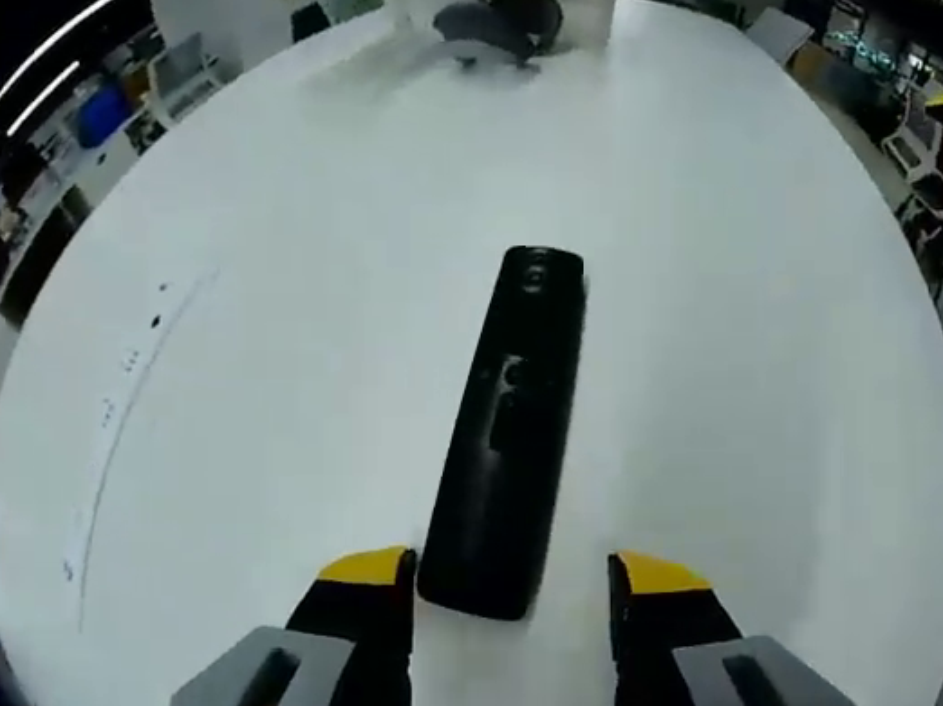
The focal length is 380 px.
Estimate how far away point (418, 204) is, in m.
0.213
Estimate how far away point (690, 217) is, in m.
0.213
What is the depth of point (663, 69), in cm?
36.5
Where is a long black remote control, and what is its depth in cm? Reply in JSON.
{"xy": [506, 427], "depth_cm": 13.5}
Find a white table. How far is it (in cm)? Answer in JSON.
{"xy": [752, 315], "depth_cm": 17.9}
